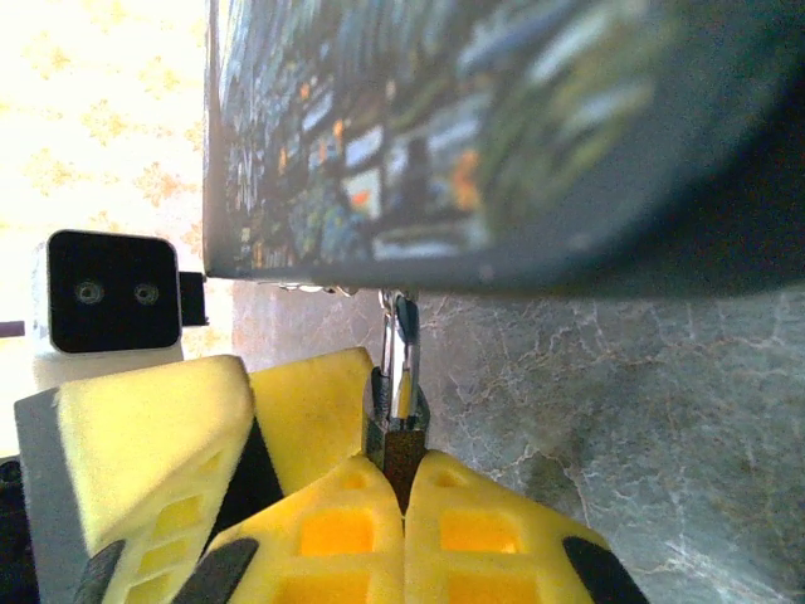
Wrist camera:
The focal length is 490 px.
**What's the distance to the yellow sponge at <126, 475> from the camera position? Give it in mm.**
92

